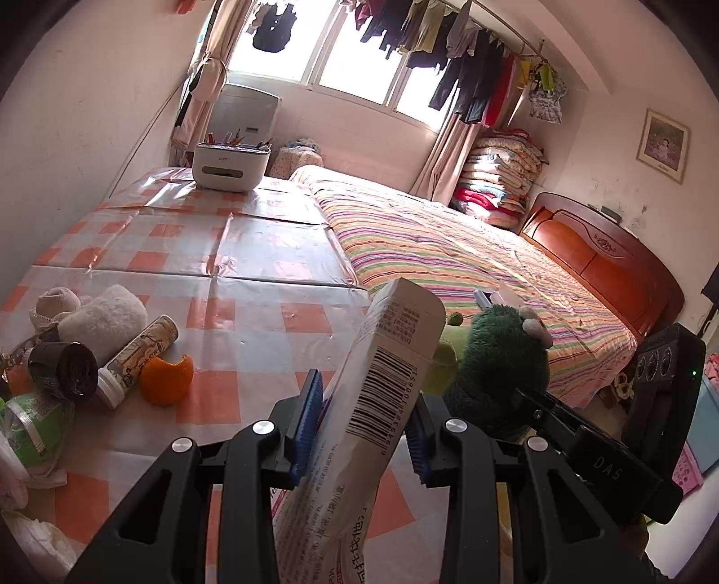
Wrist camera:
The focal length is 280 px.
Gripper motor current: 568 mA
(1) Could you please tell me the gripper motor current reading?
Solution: 568 mA
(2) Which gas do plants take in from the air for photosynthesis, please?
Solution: Carbon dioxide
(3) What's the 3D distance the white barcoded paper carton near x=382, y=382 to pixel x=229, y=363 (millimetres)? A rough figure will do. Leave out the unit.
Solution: 200
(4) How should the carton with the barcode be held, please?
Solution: Gently, without crushing it
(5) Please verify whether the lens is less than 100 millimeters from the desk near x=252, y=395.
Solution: No.
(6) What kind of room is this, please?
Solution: A bedroom
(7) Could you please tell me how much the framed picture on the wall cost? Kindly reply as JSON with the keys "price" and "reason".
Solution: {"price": null, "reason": "The photo does not show what the framed picture cost."}
